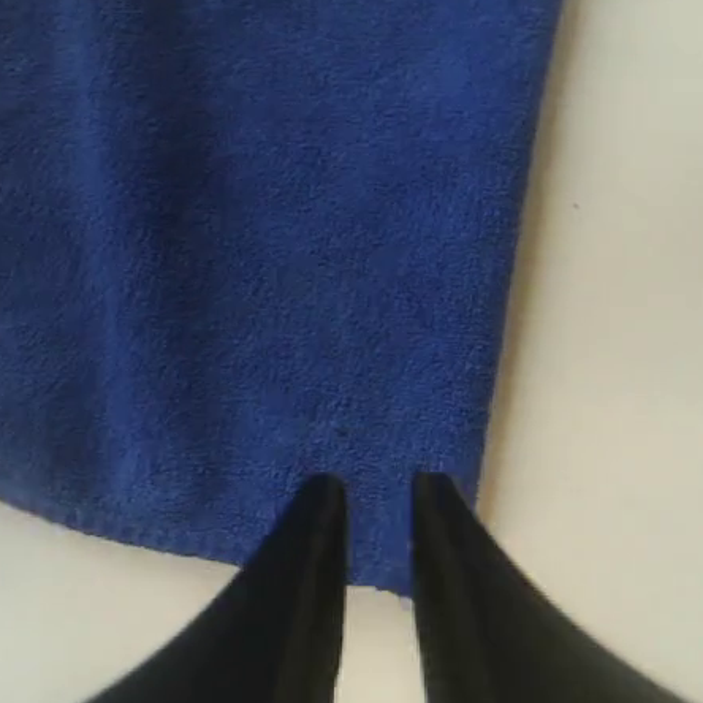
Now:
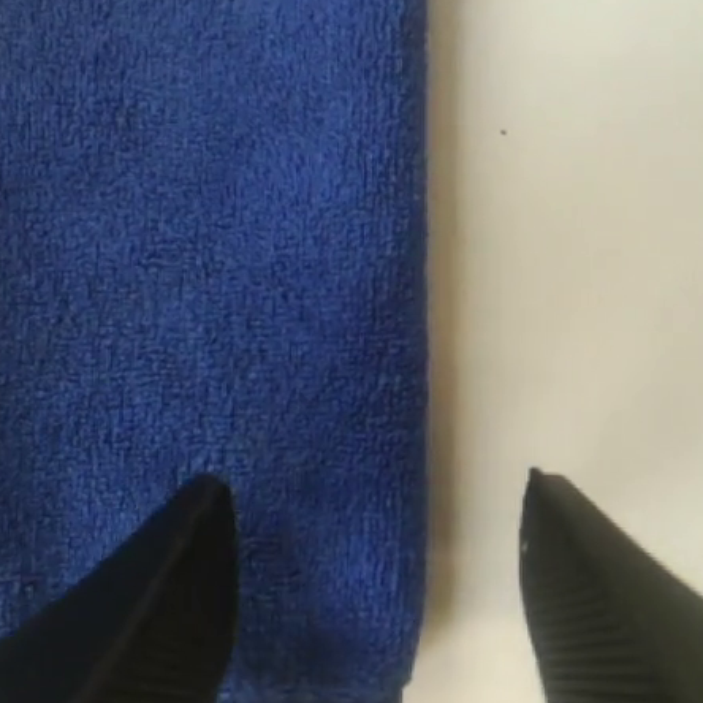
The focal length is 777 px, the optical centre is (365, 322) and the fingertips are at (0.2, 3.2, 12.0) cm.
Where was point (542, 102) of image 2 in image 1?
[606, 189]
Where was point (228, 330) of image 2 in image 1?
[366, 316]
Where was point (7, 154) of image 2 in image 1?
[239, 174]
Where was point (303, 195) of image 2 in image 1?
[434, 232]
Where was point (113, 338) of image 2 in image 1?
[288, 310]
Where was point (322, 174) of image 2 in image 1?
[449, 220]
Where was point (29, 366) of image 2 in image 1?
[231, 321]
